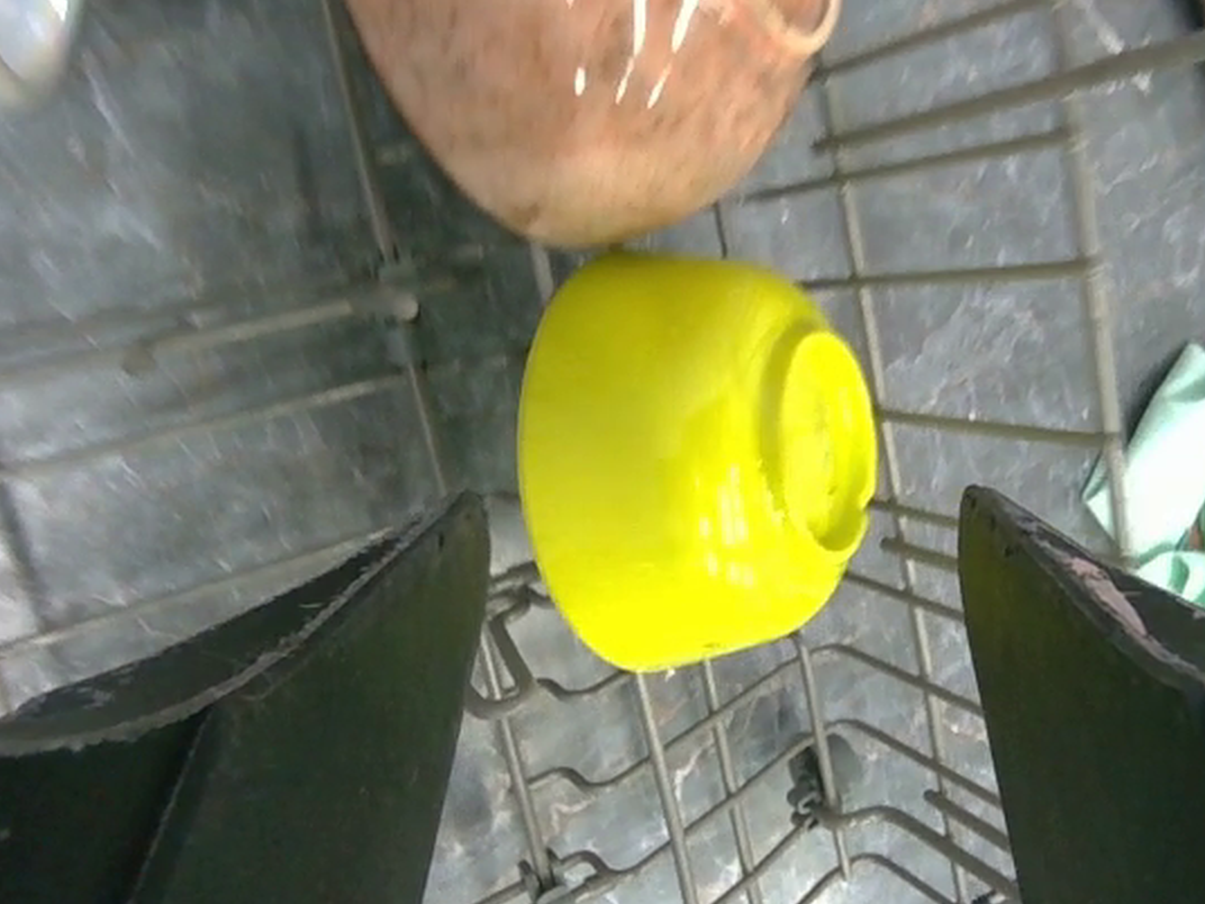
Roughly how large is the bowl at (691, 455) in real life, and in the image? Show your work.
Physical span ≈ 9.4 cm
Edges: (698, 261), (698, 660)
Span in the image = 660 - 261 = 399 px
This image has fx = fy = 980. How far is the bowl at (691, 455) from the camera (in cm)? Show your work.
Distance from the camera = focal length · physical span / span in the image = 980 · 9.4 / 399 = 23.1 cm
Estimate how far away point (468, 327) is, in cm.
30.2
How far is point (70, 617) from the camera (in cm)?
25.4
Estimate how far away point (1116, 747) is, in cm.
8.7
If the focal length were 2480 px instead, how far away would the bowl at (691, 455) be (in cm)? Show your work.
Distance from the camera = focal length · physical span / span in the image = 2480 · 9.4 / 399 = 58.4 cm
